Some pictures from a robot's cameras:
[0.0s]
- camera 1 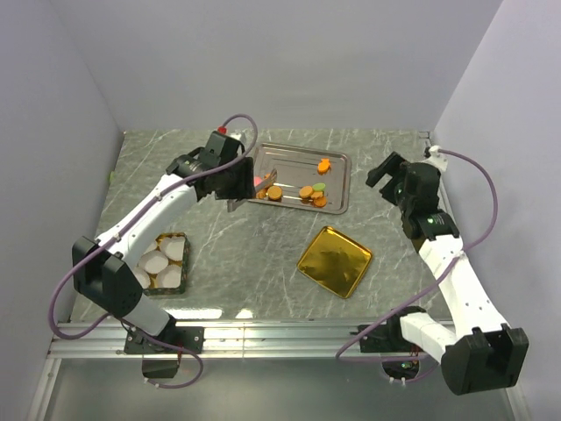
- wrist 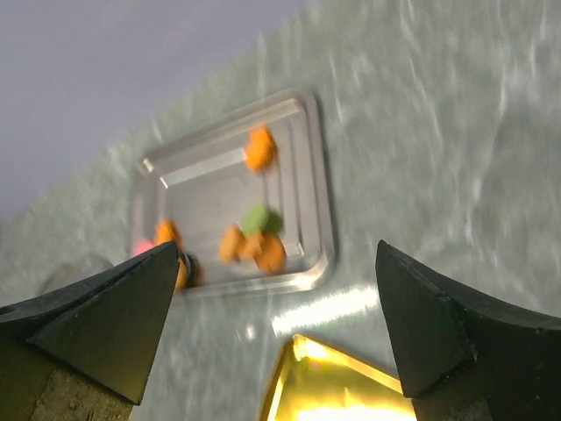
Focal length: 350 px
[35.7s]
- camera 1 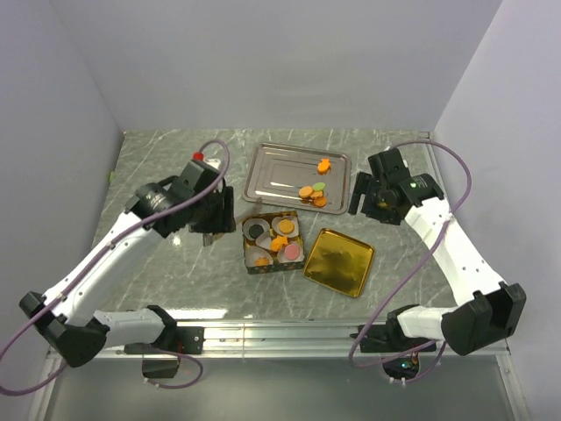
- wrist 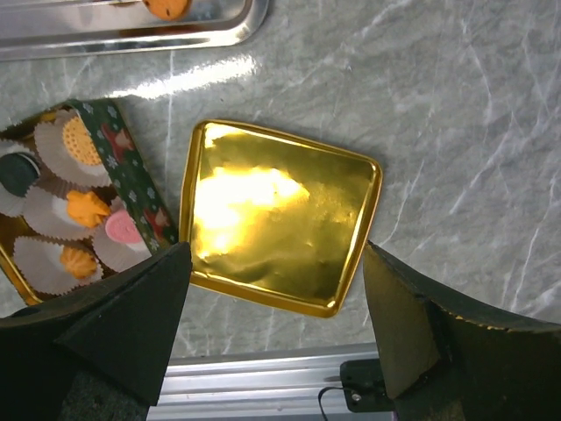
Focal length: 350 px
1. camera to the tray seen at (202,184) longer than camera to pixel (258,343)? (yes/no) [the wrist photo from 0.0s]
Yes.
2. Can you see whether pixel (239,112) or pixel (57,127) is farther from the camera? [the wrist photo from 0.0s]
pixel (57,127)
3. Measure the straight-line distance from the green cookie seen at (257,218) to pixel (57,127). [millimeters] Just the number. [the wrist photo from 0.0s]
442
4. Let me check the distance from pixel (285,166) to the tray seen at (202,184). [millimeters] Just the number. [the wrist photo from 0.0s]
142
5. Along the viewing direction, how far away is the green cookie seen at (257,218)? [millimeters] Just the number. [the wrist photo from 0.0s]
418
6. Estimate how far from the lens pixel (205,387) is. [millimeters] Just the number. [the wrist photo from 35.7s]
436
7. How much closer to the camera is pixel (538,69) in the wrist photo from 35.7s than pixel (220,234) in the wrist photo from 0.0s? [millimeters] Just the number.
208
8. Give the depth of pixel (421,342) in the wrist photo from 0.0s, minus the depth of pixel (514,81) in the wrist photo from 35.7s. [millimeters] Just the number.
-173
